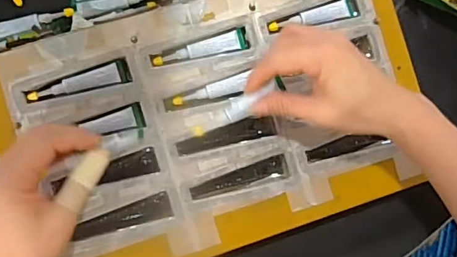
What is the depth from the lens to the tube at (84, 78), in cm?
40.9
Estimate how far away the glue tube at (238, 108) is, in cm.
38.1
